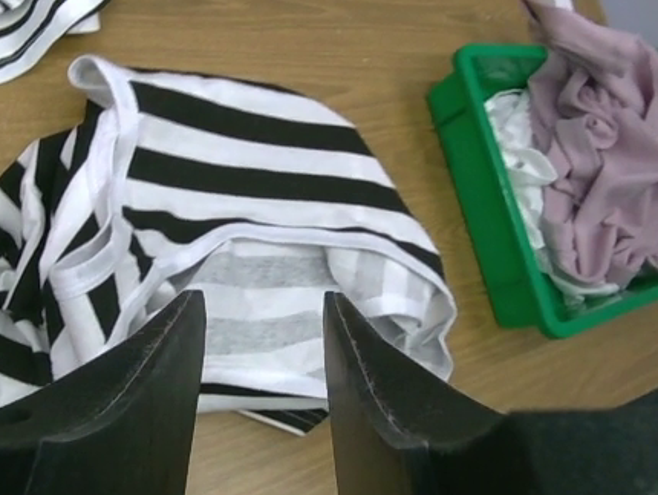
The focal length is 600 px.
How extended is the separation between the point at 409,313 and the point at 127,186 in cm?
19.1

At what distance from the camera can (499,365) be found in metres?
0.515

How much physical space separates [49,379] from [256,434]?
0.140m

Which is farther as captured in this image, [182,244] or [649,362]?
[649,362]

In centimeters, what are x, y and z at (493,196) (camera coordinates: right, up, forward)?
(13.2, 4.1, 49.4)

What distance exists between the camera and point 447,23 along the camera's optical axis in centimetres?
58.9

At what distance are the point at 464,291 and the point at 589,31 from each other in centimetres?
25.2

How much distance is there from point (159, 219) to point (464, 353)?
0.281 m

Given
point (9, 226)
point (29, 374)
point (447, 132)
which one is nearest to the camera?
point (29, 374)

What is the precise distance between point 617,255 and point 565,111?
144 millimetres

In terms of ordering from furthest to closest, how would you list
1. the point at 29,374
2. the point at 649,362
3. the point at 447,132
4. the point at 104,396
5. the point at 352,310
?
1. the point at 649,362
2. the point at 447,132
3. the point at 29,374
4. the point at 352,310
5. the point at 104,396

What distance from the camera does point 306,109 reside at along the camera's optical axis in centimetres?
40.3

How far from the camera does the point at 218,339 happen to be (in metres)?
0.324

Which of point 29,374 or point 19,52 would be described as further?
point 19,52

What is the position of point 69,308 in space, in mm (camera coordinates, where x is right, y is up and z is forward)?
(-114, -27, 256)

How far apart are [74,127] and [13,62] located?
0.069 m

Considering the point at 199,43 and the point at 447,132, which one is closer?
the point at 199,43

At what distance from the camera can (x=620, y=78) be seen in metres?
0.578

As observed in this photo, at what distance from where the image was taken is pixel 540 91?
1.933 ft

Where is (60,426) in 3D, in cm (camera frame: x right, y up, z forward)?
(-3.1, -2.1, 6.7)

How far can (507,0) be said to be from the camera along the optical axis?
0.653 metres

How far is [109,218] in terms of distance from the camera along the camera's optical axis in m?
0.295

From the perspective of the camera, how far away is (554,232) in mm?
543
